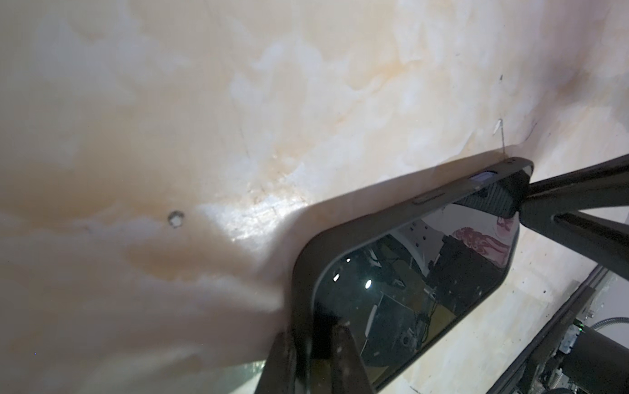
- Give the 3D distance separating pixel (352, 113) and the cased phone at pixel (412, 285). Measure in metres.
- Approximately 0.068 metres.
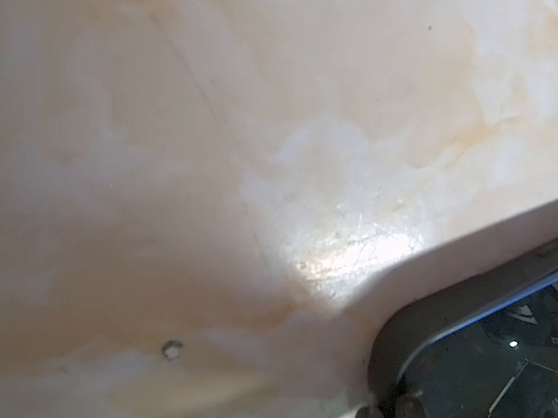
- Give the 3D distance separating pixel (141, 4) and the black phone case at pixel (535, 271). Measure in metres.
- Approximately 0.098 metres.
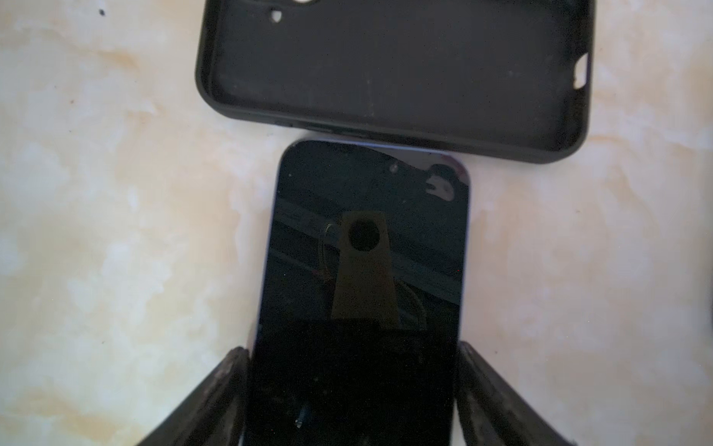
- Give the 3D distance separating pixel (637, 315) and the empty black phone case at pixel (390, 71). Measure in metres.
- Approximately 0.132 metres.
